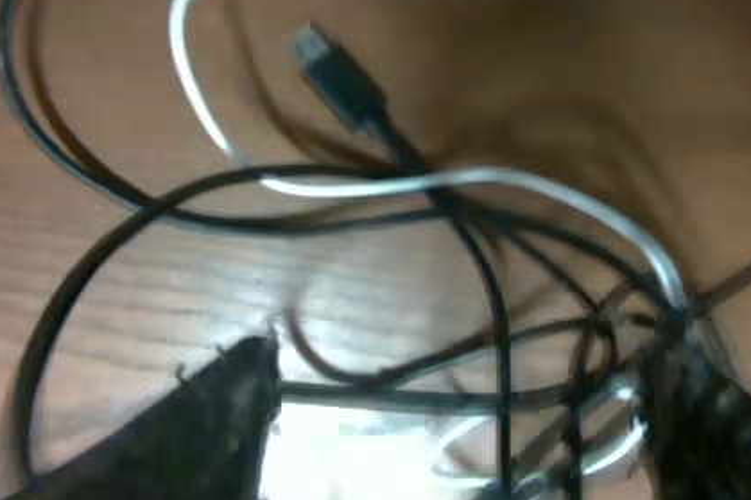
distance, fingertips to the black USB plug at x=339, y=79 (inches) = 5
